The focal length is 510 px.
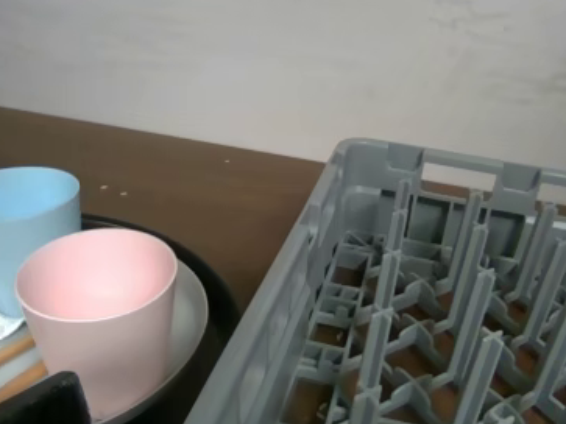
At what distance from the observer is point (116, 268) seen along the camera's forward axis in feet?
0.978

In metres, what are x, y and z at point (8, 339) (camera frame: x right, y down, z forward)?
(-0.175, 0.082, 0.338)

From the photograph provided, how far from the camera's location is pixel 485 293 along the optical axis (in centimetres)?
29.2

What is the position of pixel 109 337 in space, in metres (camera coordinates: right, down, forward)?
(-0.081, 0.059, 0.244)

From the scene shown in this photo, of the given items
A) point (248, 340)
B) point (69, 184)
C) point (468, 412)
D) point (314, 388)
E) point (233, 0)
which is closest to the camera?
point (248, 340)

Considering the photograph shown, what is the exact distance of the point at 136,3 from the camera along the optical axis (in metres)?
0.620

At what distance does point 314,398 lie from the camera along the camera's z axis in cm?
30.4

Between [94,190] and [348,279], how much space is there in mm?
289

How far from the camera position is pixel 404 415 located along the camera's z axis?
29.2 cm

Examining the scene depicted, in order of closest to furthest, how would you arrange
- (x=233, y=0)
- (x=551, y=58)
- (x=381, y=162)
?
(x=381, y=162) < (x=551, y=58) < (x=233, y=0)

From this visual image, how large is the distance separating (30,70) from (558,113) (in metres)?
0.668

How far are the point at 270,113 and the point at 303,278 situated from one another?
369 millimetres

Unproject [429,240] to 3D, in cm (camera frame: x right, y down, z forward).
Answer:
(13.7, 2.7, 46.1)

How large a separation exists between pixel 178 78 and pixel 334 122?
205 millimetres

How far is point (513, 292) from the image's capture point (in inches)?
15.75

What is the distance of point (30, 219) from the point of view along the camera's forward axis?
31.0 centimetres

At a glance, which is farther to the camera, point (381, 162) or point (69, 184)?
point (381, 162)

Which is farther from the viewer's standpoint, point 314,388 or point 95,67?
point 95,67

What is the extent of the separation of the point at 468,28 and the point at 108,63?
0.443 meters

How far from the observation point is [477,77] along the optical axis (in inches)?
21.40

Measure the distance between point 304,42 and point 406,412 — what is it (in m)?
0.428

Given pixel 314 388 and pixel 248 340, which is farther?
pixel 314 388

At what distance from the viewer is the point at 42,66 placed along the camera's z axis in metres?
0.696
